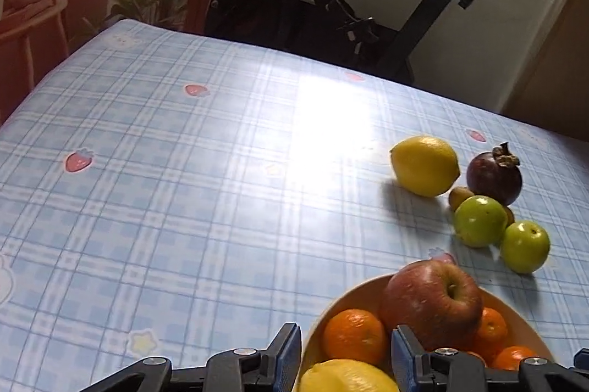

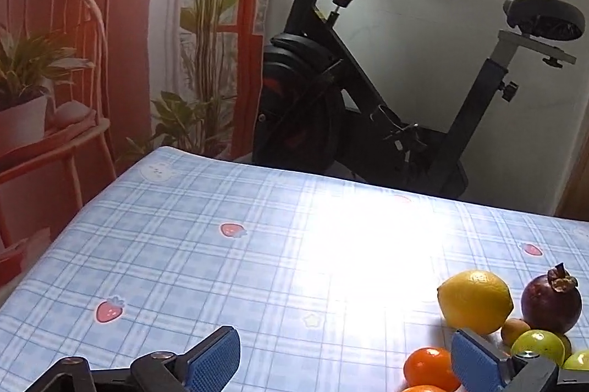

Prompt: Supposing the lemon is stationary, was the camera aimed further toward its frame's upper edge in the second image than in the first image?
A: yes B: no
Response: A

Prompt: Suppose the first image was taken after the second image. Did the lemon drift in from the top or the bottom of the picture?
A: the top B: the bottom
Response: B

